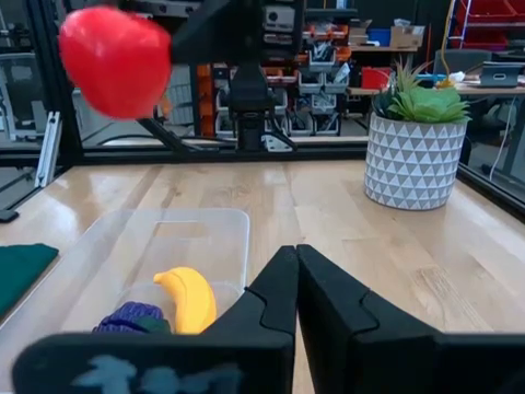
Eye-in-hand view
With x set to the banana's center column, would img[:, x:] contain the potted plant's center?
Answer:
yes
With view-space z negative in front of the camera, would the banana or the potted plant have a z of greater magnitude? Answer the potted plant or the banana.
Answer:
the potted plant
If the picture were flipped upside down, would the banana be above the potted plant?
Answer:
yes
Suppose both were swapped for identical balls at the same spots. Which ball would appear larger, the banana or the potted plant?
Answer:
the banana
To carry the potted plant over to the banana, should the arm head toward the right side of the frame?
Answer:
no
Which is nearer to bumping into the bottom border of the picture: the banana or the potted plant?
Answer:
the banana
